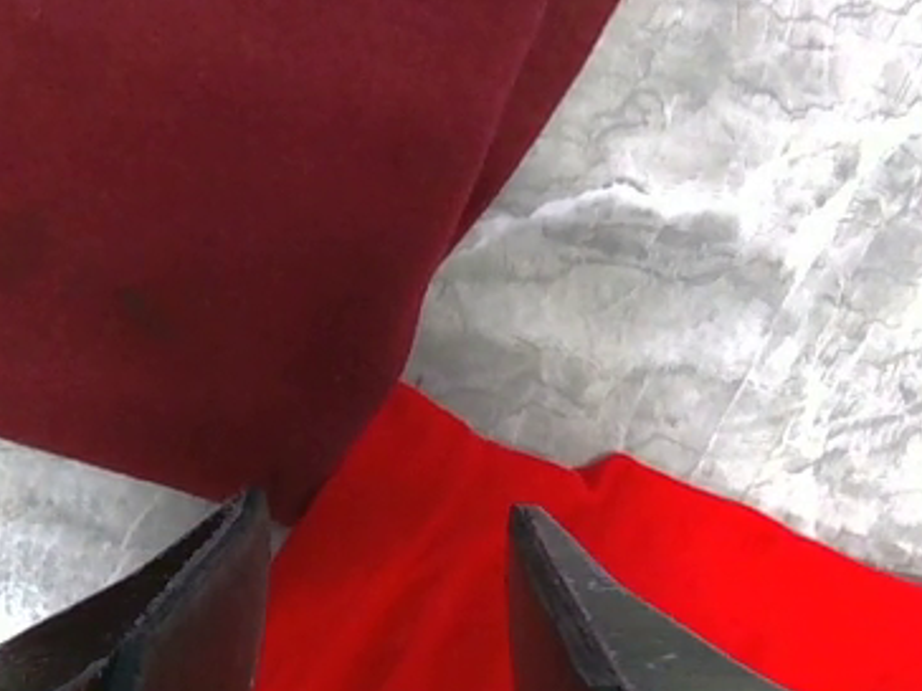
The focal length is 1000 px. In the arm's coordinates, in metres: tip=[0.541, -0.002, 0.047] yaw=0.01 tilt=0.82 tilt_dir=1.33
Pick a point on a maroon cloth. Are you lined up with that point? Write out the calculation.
Maroon cloth: pixel (64, 122)
Going straight down, the gripper lands at: (355, 494)
Gap right in the picture ~ -0.044 m
Gap up in the picture ~ 0.057 m
Picture right, in the arm's axes = (cos(yaw), sin(yaw)) = (cos(0.01), sin(0.01)) = (1.000, 0.010)
Picture up, in the arm's axes = (-sin(yaw), cos(yaw)) = (-0.010, 1.000)
Move = gap right * picture right + gap up * picture up = -0.044 * (1.000, 0.010) + 0.057 * (-0.010, 1.000) = (-0.045, 0.057) m
Target = tip + move = (0.541, -0.002) + (-0.045, 0.057) = (0.496, 0.055) m
Length of the move = sqrt((-0.045)**2 + 0.057**2) = 0.073 m
Lined up (within 0.02 m)? 0.073 >= 0.02, so no
